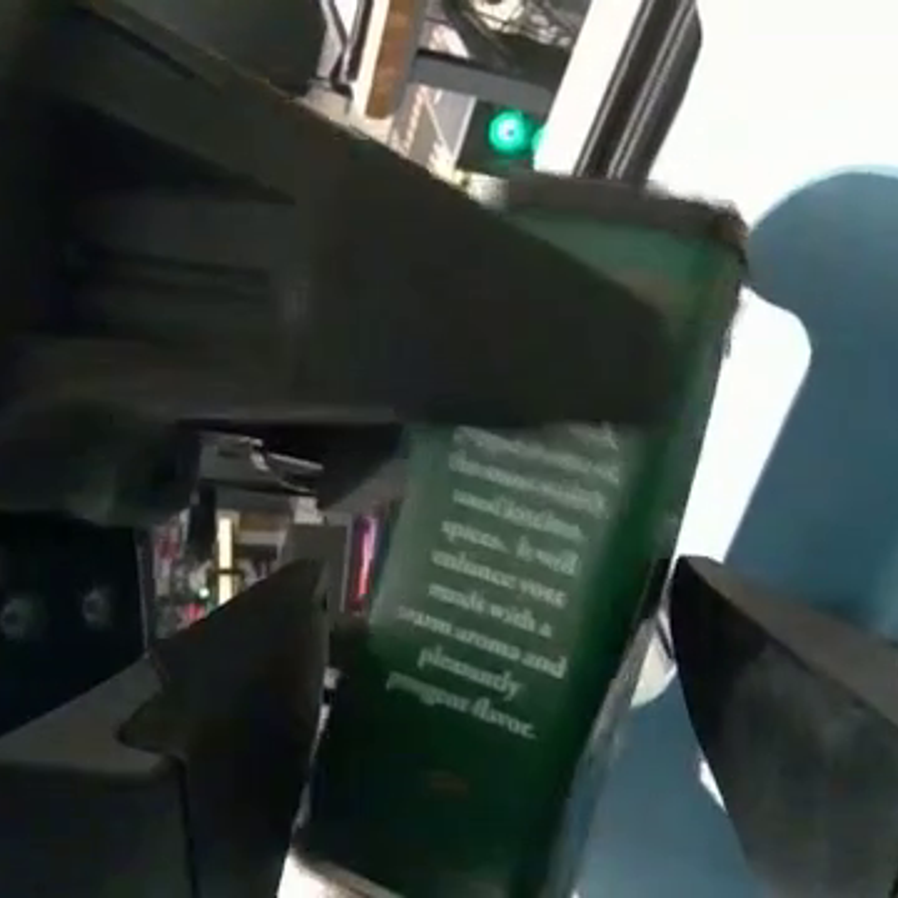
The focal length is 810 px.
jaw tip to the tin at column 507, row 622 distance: 26 mm
